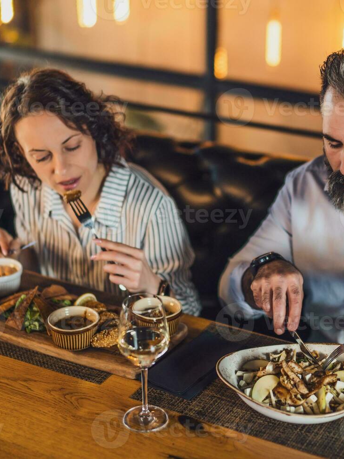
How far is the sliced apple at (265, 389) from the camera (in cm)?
133.0
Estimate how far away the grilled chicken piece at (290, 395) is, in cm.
129.7
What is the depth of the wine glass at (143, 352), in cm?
124.7
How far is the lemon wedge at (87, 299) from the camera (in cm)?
166.8
